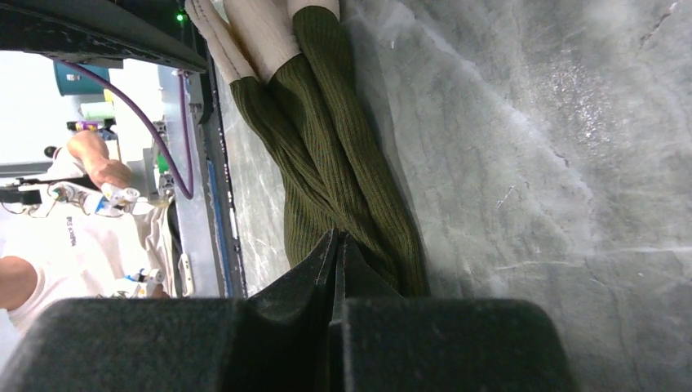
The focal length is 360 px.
Operator: In this picture, how far from the camera is the spot at pixel (321,298)? Roughly is fine.
Robot: About 8 cm
Operator: distance from the spot at pixel (321,298) to the spot at pixel (301,80)? Roughly is fine.
Robot: About 8 cm
Operator: For this image, determine the depth of the spot at pixel (120,268). Roughly is fine.
Robot: About 106 cm
Operator: Depth estimate for the spot at pixel (274,336), please. Roughly is fine.
Robot: About 4 cm
Operator: What margin of depth does the spot at pixel (188,127) have over the spot at pixel (286,144)? Roughly is fine.
Robot: About 35 cm
Operator: what depth is the spot at pixel (301,80) at
Roughly is fine.
Robot: About 13 cm
